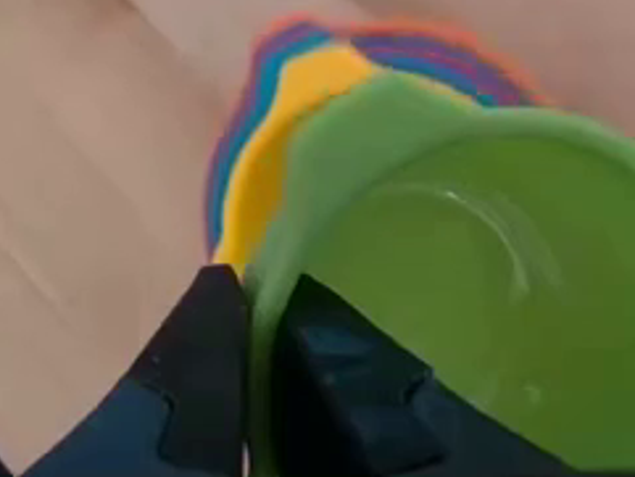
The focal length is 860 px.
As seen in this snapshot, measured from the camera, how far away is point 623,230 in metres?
0.120

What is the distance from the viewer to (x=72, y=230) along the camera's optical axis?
0.275m

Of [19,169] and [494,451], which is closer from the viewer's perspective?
[494,451]

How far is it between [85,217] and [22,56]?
59 mm

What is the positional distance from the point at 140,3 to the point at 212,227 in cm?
7.4

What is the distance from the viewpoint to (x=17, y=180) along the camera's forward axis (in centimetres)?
27.8

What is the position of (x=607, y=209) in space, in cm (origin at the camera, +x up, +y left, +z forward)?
(0.4, -3.7, 11.9)

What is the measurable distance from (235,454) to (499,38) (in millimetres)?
193

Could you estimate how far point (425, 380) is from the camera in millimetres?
77

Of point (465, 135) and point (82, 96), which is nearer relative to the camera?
point (465, 135)

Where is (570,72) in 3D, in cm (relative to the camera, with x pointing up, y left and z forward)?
(4.4, -6.5, 23.3)

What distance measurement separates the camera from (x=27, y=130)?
27.5 cm

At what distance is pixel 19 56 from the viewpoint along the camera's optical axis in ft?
0.892

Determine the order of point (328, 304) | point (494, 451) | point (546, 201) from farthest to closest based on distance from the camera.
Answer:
point (546, 201) → point (328, 304) → point (494, 451)

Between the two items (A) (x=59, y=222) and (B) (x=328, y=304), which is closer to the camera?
(B) (x=328, y=304)

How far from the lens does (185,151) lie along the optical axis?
0.859ft

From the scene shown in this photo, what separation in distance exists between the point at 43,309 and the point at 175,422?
23.1cm

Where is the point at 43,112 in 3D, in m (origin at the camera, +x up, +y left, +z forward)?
(0.042, 0.091, 0.272)

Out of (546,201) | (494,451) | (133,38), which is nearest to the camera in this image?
(494,451)

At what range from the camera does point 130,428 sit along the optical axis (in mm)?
65

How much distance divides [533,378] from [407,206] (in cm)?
3.2

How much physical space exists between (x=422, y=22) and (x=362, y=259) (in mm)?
129

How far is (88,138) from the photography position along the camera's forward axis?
269mm
